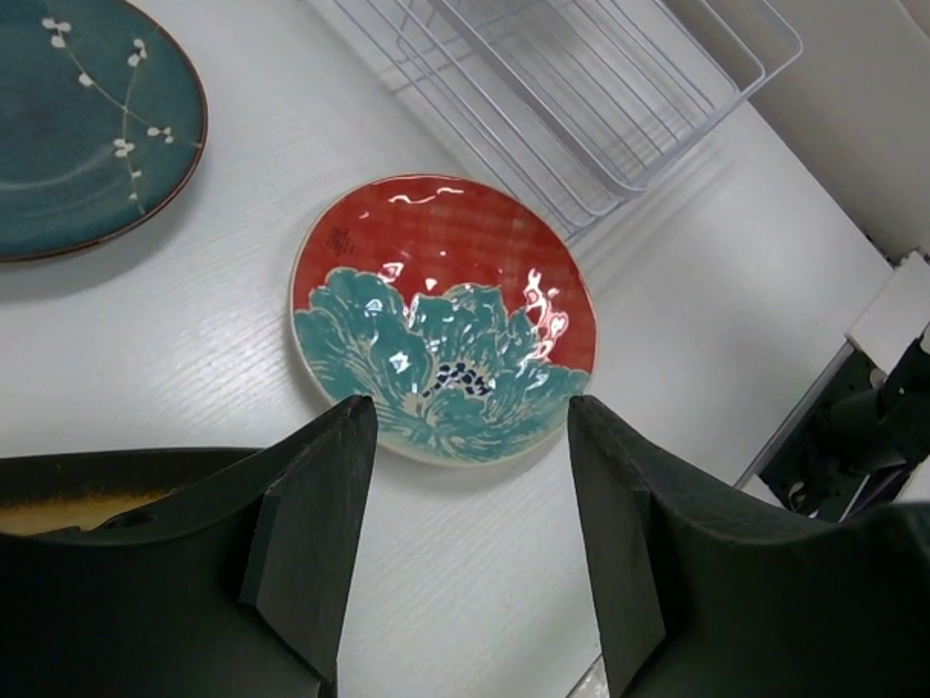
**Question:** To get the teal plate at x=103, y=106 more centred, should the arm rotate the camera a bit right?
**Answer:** no

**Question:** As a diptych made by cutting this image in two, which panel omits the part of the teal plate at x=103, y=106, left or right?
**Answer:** right

